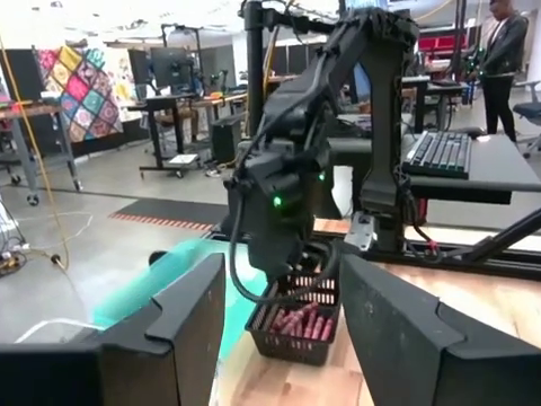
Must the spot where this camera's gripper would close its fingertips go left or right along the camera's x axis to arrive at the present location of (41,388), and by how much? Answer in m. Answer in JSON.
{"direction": "left", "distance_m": 0.027}

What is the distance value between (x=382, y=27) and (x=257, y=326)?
433 mm

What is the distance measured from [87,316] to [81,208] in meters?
1.981

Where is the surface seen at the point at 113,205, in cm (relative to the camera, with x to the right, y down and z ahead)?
(-160.5, 2.9, 363.6)

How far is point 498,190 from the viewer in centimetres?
88.6

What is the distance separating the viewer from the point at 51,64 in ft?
16.292

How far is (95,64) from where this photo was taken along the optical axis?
5.445 metres

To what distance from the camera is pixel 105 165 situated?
204.63 inches

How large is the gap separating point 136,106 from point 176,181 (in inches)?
39.93

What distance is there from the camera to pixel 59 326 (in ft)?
1.363

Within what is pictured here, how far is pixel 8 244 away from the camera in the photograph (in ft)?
9.358

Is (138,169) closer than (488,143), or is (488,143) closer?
(488,143)

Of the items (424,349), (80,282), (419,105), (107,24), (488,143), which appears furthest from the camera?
(107,24)

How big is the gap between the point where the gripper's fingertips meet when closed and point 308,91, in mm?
334

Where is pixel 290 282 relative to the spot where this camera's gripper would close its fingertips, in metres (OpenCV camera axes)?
(0.024, 0.097, 0.432)

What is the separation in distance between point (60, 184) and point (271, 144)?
15.742 ft

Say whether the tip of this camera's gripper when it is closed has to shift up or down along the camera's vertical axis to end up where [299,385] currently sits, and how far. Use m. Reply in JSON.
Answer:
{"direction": "down", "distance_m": 0.198}

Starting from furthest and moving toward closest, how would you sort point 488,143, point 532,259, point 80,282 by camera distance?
1. point 80,282
2. point 488,143
3. point 532,259

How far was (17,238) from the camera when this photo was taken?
9.748 ft

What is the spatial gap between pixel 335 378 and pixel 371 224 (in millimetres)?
389

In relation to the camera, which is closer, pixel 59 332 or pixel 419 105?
pixel 59 332

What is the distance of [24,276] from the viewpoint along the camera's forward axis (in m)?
2.402

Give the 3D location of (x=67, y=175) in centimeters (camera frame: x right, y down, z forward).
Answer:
(-272.0, -36.8, 472.0)

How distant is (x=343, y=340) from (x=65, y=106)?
5807 mm

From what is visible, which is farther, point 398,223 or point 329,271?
point 398,223

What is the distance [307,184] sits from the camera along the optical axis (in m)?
0.415

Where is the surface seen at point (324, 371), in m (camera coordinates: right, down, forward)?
(0.066, 0.210, 0.454)
